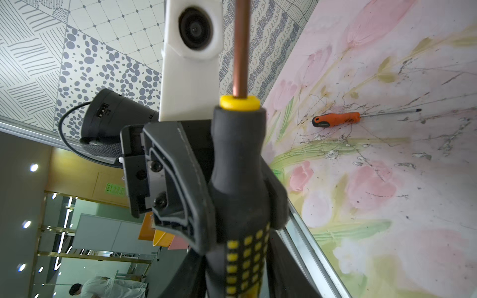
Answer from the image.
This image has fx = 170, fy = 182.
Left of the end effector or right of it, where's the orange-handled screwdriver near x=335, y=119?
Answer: right
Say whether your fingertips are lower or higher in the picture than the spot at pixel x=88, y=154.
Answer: lower
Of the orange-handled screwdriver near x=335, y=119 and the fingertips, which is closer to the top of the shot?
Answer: the orange-handled screwdriver near x=335, y=119
